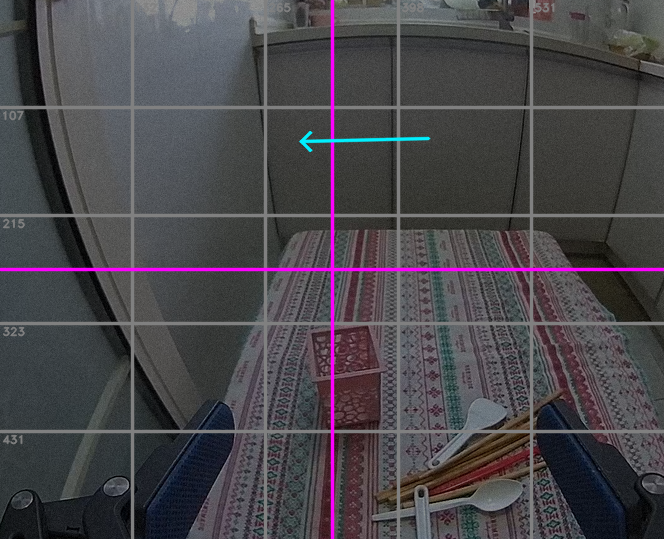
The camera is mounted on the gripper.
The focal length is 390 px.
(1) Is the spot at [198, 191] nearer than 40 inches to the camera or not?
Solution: yes
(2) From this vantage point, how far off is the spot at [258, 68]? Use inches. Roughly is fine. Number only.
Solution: 42
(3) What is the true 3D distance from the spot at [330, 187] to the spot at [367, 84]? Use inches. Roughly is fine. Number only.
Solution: 14
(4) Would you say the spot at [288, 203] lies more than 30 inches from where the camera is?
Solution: yes
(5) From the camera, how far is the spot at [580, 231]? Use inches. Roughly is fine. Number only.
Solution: 47
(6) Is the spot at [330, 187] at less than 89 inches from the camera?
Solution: yes
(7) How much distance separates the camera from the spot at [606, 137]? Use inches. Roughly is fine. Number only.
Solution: 39
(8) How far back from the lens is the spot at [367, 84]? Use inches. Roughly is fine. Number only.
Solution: 41
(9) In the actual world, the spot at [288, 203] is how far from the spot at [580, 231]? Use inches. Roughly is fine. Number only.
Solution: 41
